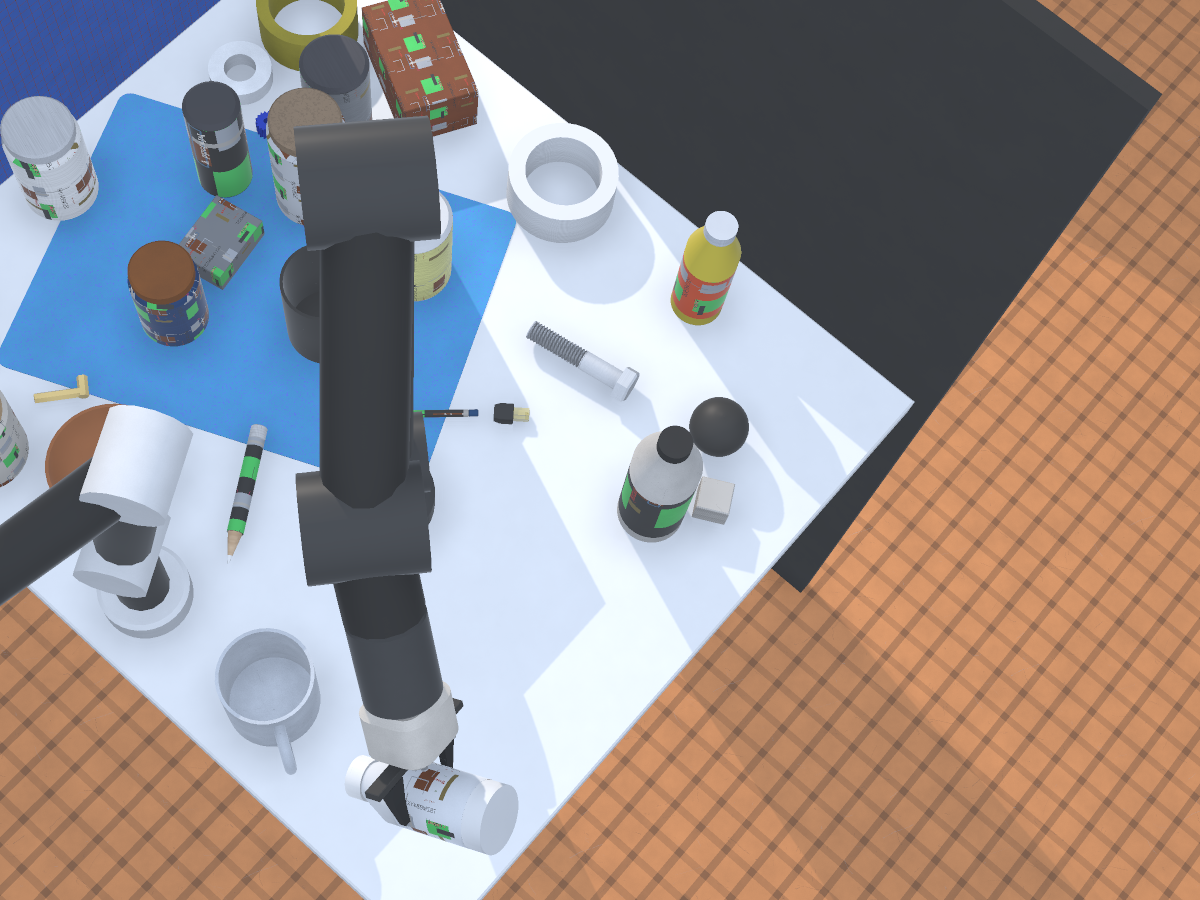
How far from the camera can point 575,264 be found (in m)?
1.745

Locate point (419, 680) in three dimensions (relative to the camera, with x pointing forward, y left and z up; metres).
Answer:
(1.129, 0.116, -0.148)

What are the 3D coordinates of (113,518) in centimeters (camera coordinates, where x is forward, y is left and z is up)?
(124.4, 34.4, -4.8)

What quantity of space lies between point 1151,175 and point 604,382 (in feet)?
5.310

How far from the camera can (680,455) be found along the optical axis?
1.488 m

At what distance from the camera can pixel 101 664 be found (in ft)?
8.207

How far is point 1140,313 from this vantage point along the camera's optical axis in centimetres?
286.0

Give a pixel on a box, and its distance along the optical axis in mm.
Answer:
(222, 240), 1686 mm

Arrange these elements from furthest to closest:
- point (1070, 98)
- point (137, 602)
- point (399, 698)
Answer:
point (137, 602) > point (1070, 98) > point (399, 698)

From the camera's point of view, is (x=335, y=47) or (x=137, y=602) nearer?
(x=137, y=602)

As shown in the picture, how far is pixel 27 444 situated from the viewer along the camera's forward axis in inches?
63.59

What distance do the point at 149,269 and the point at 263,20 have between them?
0.324 meters

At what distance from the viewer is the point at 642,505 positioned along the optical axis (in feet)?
5.140

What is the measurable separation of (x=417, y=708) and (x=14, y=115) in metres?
0.788

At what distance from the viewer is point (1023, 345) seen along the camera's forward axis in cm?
281.9

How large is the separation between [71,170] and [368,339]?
29.19 inches

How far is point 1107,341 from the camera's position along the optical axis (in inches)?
111.64

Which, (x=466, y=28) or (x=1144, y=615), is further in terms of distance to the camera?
(x=1144, y=615)

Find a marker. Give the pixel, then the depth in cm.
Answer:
(245, 487), 161.5 cm
